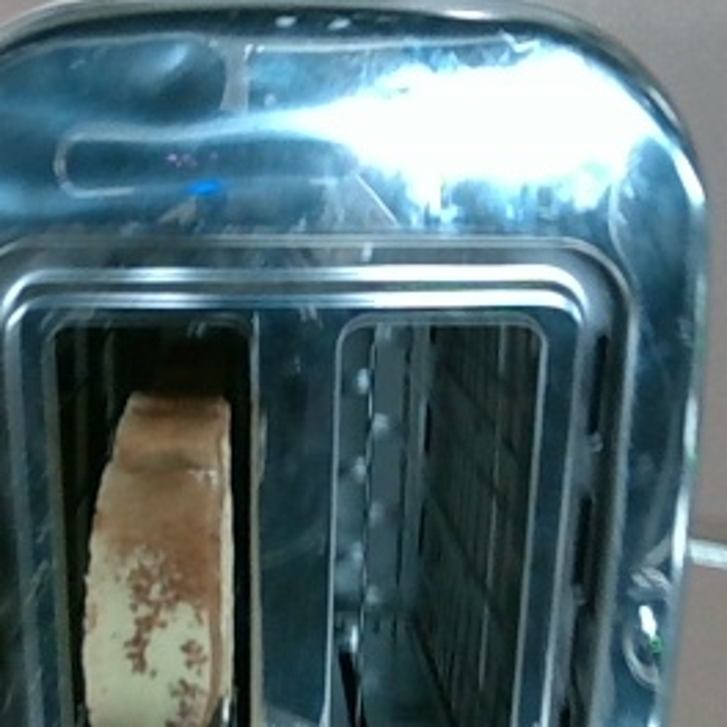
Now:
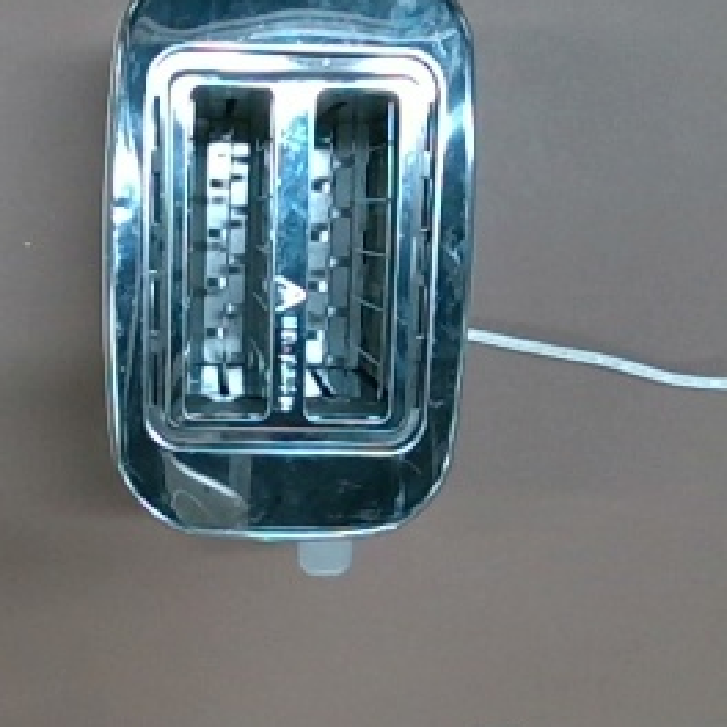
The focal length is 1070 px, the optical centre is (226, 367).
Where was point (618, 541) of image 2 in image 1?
out of view
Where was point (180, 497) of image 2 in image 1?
out of view
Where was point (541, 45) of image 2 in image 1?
out of view
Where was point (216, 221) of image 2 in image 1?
hidden
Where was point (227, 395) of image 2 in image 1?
out of view
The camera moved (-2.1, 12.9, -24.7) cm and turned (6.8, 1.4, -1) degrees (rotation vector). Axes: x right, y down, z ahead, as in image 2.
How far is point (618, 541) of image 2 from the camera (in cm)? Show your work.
Same point in image 1: out of view, so can't triangulate
Depth ≈ 65.4 cm
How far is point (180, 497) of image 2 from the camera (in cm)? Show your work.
Same point in image 1: out of view, so can't triangulate
Depth ≈ 46.1 cm
